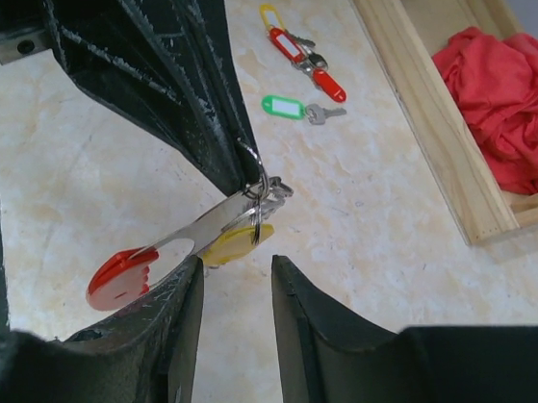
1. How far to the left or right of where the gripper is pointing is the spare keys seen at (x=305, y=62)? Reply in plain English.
Maybe 6.9 cm right.
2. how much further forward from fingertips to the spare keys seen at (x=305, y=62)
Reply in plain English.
32.3 cm more.
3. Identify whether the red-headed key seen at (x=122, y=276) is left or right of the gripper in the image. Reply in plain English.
Should be left.
